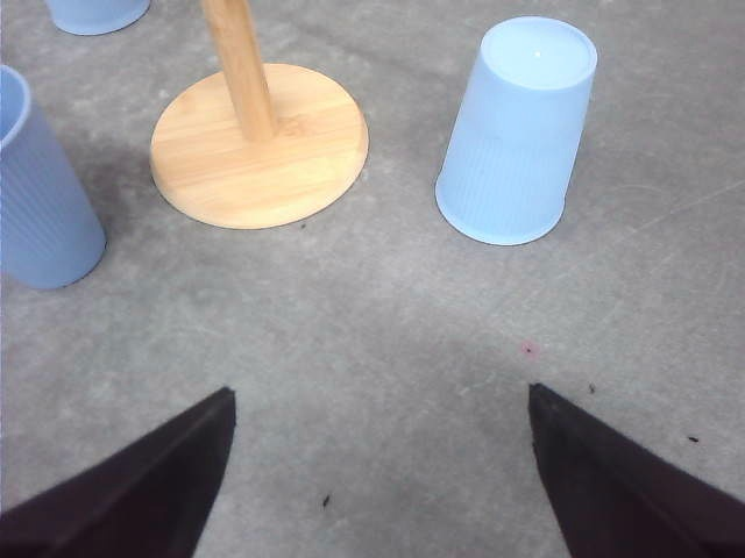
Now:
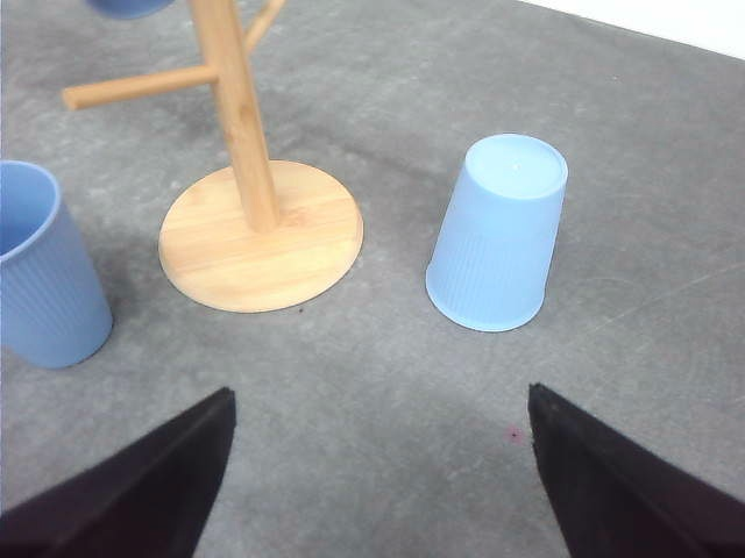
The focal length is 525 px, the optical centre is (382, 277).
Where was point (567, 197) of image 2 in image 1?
[592, 97]
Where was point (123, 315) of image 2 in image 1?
[117, 233]
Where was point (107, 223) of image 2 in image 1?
[94, 137]
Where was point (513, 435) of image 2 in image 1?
[528, 350]
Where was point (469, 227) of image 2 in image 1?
[484, 126]
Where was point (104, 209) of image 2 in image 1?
[89, 122]
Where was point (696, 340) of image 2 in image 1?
[727, 249]
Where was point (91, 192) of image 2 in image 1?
[74, 104]
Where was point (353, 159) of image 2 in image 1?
[355, 62]
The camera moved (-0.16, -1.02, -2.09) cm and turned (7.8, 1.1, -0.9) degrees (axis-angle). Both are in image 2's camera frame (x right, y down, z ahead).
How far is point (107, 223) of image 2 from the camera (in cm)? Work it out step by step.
Match in image 1: (94, 137)
Lens distortion: small
Corrected for the turn = (94, 137) rotated by (-7.8, -1.1, 0.9) degrees = (90, 206)
Parallax in x = 90 − 107 = -17 px
Pixels from centre = 90 − 382 = -292 px
Depth = (focal length × move right − pixels from centre × move ahead) / parallax = (525 × (-0.16) − (-292) × (-2.09)) / (-17) = (-84 − 610.28) / (-17) = -694.28 / (-17) = 40.8 cm
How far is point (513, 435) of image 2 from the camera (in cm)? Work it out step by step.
Match in image 1: (528, 350)
Lens distortion: small
Corrected for the turn = (528, 350) rotated by (-7.8, -1.1, 0.9) degrees = (520, 426)
Parallax in y = 426 − 435 = -9 px, too small to triangulate
Estimated depth ≈ 30.8 cm
